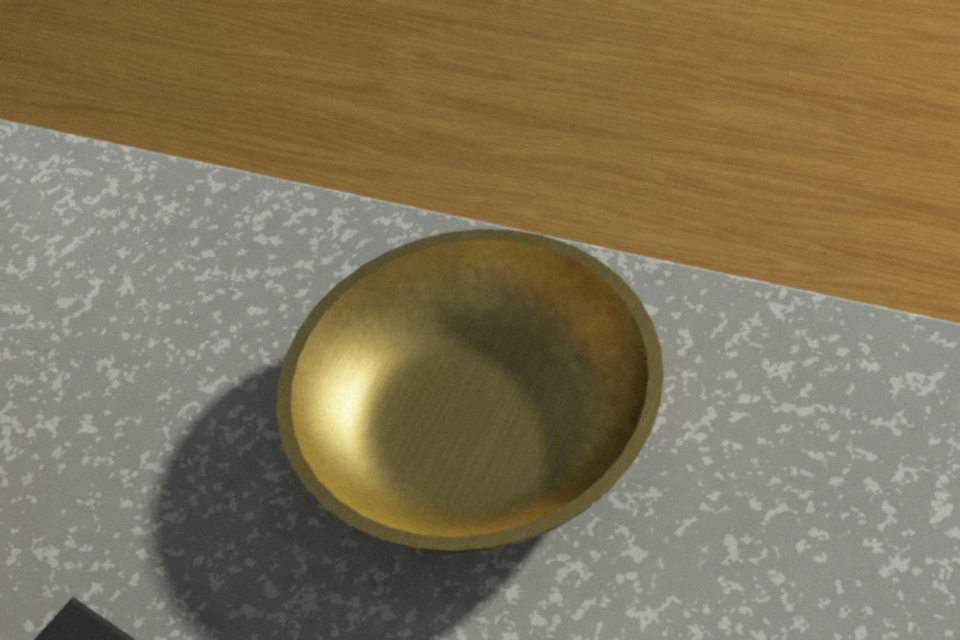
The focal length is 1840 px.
### From where this photo was taken, how far away is the spot at pixel (487, 189) in centimetres? Answer in JSON.
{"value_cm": 151.0}

### From where this photo was taken, how far away is the bowl at (470, 390) in centimetres? Answer in JSON.
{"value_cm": 38.9}

### From where this photo was taken, how far away is the spot at pixel (407, 544) in centimetres? Answer in JSON.
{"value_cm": 35.1}

### From where this photo was taken, how far away is the spot at pixel (676, 209) in centimetres? Answer in JSON.
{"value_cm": 147.0}

### From where this photo was taken, how far away is the spot at pixel (467, 525) in centimetres? Answer in JSON.
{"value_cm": 36.7}

### From where this photo was taken, how far away is the spot at pixel (467, 426) in centimetres? Answer in JSON.
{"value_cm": 38.4}

### Compare the depth of the spot at pixel (465, 134) and the spot at pixel (457, 428). Which is farther? Answer in JSON.
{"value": "spot at pixel (465, 134)"}

### Estimate the real-world distance between the bowl at (470, 390) and the spot at pixel (467, 525). Give it in centimetres. Answer in JSON.
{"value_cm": 3.4}

